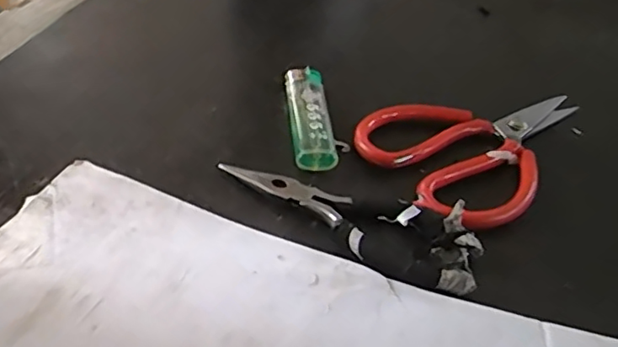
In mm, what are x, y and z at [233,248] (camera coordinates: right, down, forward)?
(-33, 33, 266)

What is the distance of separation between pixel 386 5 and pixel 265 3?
5.23 inches

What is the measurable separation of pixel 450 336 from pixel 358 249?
5.5 centimetres

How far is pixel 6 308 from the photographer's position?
8.77 inches

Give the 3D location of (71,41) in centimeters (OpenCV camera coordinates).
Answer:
(-28.7, -16.0, 73.1)

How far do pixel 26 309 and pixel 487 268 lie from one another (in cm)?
19.5

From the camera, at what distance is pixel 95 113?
73.4cm

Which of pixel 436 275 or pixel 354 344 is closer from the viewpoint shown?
pixel 354 344

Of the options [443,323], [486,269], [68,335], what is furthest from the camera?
[486,269]

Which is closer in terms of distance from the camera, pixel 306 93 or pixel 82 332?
pixel 82 332

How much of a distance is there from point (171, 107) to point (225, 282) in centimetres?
51.4

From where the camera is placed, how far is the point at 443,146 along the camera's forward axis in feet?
1.16

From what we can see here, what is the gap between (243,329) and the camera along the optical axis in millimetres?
233

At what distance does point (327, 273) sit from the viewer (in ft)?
0.85

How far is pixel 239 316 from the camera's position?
0.777ft

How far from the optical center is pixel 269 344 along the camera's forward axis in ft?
0.75

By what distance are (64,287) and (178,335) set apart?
5.0 cm

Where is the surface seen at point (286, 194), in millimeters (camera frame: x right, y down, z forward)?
(-11, 10, 294)

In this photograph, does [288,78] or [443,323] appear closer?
[443,323]

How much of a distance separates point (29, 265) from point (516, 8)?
44.3cm

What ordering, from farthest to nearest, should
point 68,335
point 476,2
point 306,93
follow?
point 476,2 → point 306,93 → point 68,335

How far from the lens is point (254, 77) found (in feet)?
2.16

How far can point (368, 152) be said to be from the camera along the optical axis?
33.2 cm
